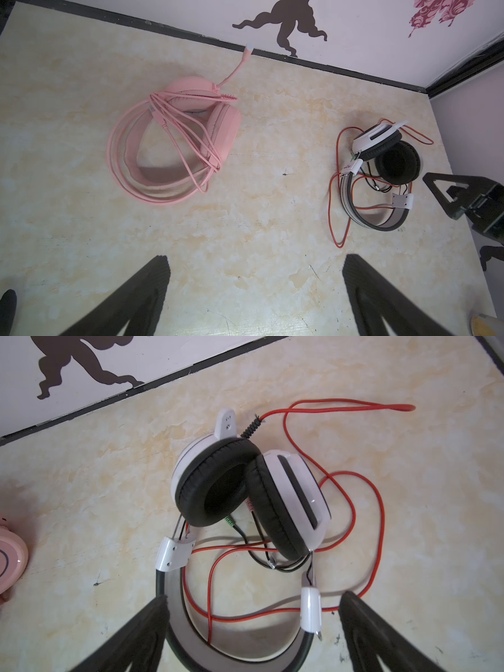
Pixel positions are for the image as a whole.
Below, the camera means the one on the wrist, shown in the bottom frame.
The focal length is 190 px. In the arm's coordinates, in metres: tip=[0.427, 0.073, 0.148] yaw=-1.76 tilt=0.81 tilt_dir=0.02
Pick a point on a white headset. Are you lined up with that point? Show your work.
White headset: at (295, 487)
Going straight down, the gripper lands at: (277, 579)
Offset right in the image ~ 0.027 m
Offset up in the image ~ 0.068 m
Image right, in the arm's axes = (cos(yaw), sin(yaw)) = (cos(-1.76), sin(-1.76)) = (-0.188, -0.982)
Image up, in the arm's axes = (-sin(yaw), cos(yaw)) = (0.982, -0.188)
Move = offset right * image right + offset up * image up = 0.027 * (-0.188, -0.982) + 0.068 * (0.982, -0.188) = (0.062, -0.039) m
Goal = tip + move = (0.427, 0.073) + (0.062, -0.039) = (0.489, 0.034) m
Length of the move = sqrt(0.062**2 + (-0.039)**2) = 0.073 m
Lined up (within 0.02 m)? 0.073 >= 0.02, so no
